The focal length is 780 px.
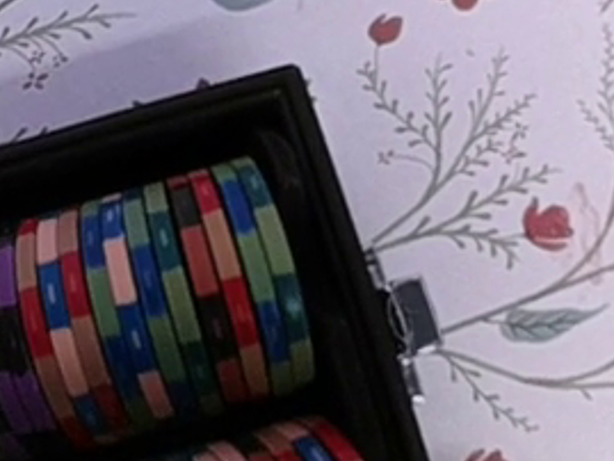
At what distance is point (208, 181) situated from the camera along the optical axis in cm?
11.7

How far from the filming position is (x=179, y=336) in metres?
0.107

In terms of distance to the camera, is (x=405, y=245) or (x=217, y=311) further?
(x=405, y=245)

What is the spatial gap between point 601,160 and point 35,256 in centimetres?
11.8

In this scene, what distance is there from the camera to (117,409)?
0.110m

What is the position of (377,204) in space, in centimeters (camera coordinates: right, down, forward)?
(1.4, -0.5, 15.8)

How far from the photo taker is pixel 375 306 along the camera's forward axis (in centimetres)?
12.0

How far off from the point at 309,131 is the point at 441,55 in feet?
0.181

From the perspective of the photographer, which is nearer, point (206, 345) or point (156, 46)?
point (206, 345)

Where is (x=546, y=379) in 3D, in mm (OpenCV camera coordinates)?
(48, 30, 151)

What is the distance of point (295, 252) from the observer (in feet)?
0.395

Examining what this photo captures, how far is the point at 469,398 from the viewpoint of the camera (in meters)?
0.150

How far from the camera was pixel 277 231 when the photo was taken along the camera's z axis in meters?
0.110

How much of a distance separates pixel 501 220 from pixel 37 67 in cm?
10.5

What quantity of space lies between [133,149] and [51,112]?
46 millimetres

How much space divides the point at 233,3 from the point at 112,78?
0.032 meters

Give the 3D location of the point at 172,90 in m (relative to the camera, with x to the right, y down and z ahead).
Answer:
(-0.029, -0.030, 0.163)

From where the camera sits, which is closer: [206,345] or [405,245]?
[206,345]

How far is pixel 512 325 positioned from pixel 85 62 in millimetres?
106

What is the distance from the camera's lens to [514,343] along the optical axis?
0.152 meters

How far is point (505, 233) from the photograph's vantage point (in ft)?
0.517
